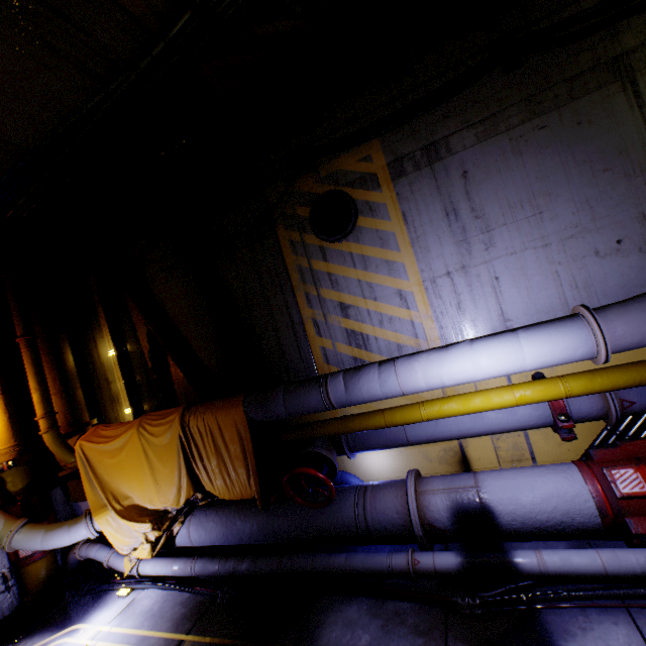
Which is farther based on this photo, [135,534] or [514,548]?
[135,534]

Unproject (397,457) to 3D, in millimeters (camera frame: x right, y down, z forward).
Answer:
(1200, 2179, 5223)

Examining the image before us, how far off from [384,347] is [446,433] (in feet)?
5.08

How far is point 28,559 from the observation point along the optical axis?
5.61m

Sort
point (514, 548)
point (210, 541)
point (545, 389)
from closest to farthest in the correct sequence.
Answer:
point (545, 389)
point (514, 548)
point (210, 541)

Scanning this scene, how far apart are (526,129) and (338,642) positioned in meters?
6.35

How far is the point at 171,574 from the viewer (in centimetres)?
489

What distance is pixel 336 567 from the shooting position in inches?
153

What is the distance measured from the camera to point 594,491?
10.8 ft

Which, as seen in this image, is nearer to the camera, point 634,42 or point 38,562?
point 634,42

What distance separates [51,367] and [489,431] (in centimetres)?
792

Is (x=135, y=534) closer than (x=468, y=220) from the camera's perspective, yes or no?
No

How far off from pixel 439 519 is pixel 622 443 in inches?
85.2

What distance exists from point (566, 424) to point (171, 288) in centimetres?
682

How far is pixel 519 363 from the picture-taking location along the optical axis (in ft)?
11.3

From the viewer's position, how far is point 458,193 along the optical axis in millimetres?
4602

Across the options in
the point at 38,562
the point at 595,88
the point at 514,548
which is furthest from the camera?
the point at 38,562

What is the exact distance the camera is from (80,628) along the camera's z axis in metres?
4.51

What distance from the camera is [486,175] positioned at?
446 cm

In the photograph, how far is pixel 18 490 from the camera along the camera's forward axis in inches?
225

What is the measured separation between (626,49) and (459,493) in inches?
222

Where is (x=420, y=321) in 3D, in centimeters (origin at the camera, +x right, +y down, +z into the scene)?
(149, -2, 493)

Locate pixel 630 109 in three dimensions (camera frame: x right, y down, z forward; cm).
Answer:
(369, -256, 387)
